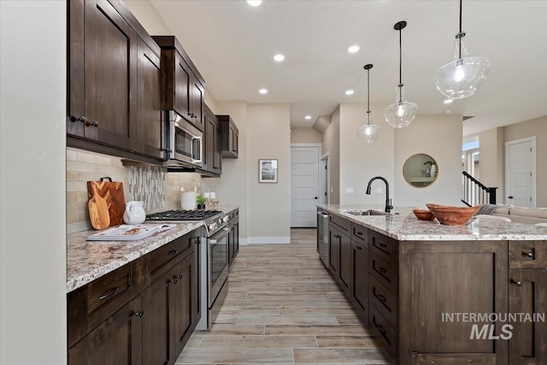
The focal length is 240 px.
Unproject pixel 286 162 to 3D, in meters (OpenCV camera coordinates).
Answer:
(0.30, -0.45, 5.51)

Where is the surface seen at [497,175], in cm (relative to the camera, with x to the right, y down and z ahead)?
(689, -21, 743)

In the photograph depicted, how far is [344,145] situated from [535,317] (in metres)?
4.35

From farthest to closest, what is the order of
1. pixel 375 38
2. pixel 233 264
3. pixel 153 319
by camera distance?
pixel 233 264, pixel 375 38, pixel 153 319

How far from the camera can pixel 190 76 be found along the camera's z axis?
2363mm

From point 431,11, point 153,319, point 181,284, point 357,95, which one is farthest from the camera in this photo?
point 357,95

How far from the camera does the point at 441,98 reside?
5.18 meters

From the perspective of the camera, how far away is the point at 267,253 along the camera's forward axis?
4.62m

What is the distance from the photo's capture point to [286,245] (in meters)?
5.25

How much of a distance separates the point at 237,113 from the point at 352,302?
4.36m

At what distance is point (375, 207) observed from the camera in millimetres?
3717

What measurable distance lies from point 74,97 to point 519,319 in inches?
104

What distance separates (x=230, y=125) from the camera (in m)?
4.57

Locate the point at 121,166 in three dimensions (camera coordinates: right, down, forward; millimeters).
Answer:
(-1264, -135, 2018)

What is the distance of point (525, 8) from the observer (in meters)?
2.56

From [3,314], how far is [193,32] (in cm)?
331

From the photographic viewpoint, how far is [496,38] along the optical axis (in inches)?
121

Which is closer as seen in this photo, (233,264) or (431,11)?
(431,11)

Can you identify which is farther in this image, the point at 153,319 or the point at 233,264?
the point at 233,264

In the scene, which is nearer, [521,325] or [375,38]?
[521,325]

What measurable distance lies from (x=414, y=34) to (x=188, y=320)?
395 centimetres

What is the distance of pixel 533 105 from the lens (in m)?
5.57

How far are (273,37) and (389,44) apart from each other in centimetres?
158
